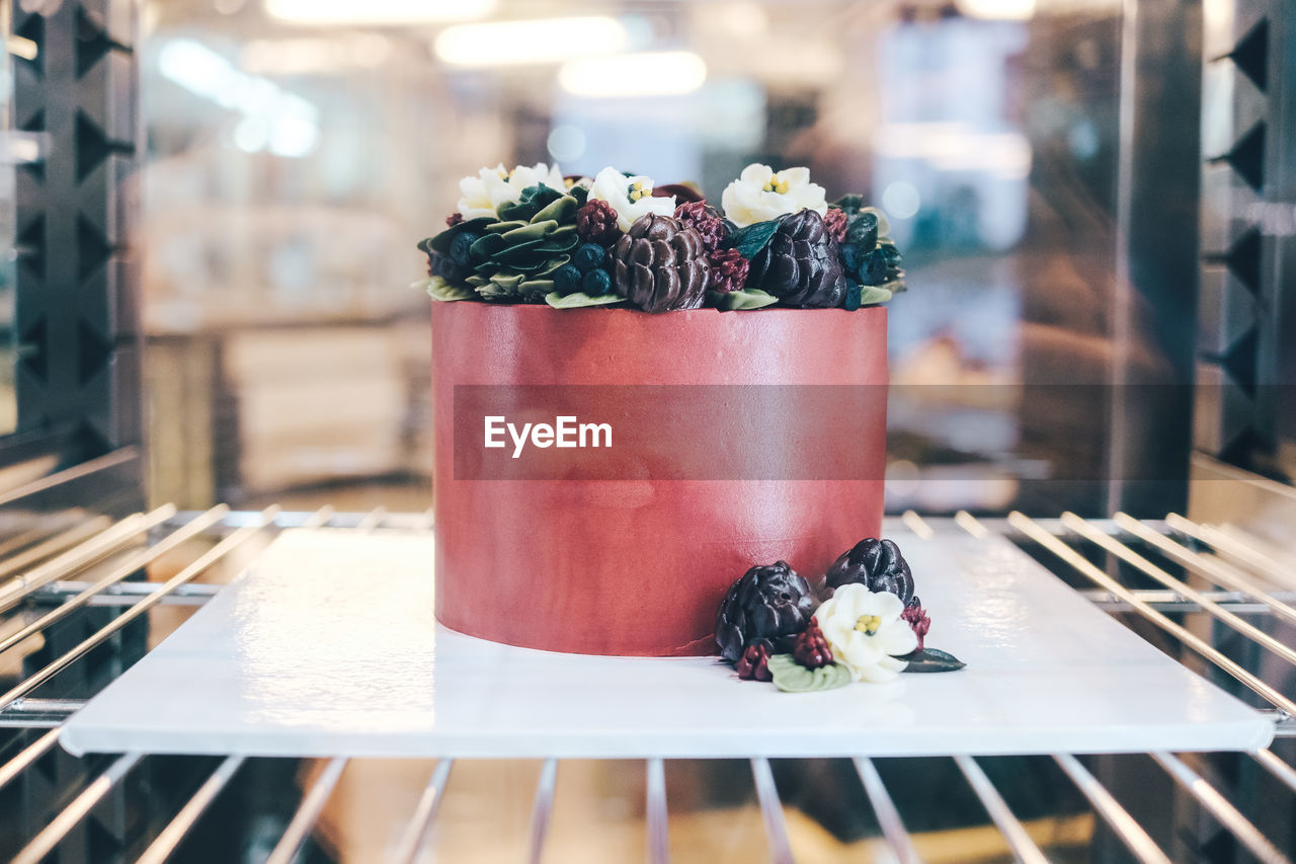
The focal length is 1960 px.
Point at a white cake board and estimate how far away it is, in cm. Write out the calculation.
Position in the image: (513, 702)
Edges: (124, 675), (1267, 720)
Size in pixels = √((1267 - 124)² + (720 - 675)²) = 1144 px
Real size ≈ 38.0 cm
Depth = focal length × real size / size in pixels = 1960 × 38.0 / 1144 = 65.1 cm
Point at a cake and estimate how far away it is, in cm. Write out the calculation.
Position in the image: (669, 394)
Edges: (486, 636), (805, 169)
Size in pixels = √((805 - 486)² + (636 - 169)²) = 566 px
Real size ≈ 19.9 cm
Depth = focal length × real size / size in pixels = 1960 × 19.9 / 566 = 68.9 cm
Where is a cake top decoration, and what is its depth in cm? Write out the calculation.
Position in the image: (661, 244)
Edges: (424, 240), (898, 252)
Size in pixels = √((898 - 424)² + (252 - 240)²) = 474 px
Real size ≈ 16.6 cm
Depth = focal length × real size / size in pixels = 1960 × 16.6 / 474 = 68.6 cm
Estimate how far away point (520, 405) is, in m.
0.69
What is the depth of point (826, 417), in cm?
70.4
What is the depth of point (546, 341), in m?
0.68
